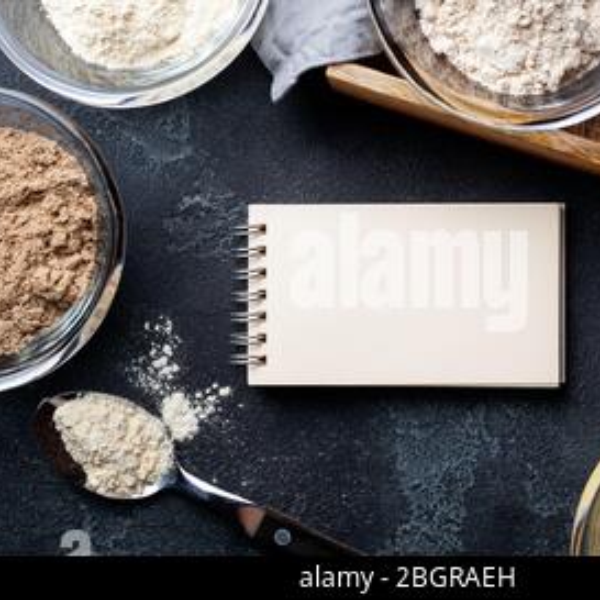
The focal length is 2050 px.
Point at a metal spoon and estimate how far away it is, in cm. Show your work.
Position in the image: (194, 486)
Edges: (34, 423), (359, 554)
Apparent size = sqrt((359 - 34)**2 + (554 - 423)**2) = 350 px
Physical size ~ 13.8 cm
Depth = focal length * physical size / apparent size = 2050 * 13.8 / 350 = 80.8 cm
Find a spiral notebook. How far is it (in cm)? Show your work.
Position in the image: (403, 293)
Edges: (240, 293), (561, 293)
Apparent size = 561 - 240 = 321 px
Physical size ~ 12.8 cm
Depth = focal length * physical size / apparent size = 2050 * 12.8 / 321 = 81.7 cm
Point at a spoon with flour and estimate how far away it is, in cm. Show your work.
Position in the image: (152, 467)
Edges: (36, 412), (357, 554)
Apparent size = sqrt((357 - 36)**2 + (554 - 412)**2) = 351 px
Physical size ~ 13.9 cm
Depth = focal length * physical size / apparent size = 2050 * 13.9 / 351 = 81.2 cm
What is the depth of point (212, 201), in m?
0.823
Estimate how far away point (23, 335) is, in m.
0.793
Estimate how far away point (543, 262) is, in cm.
81.1
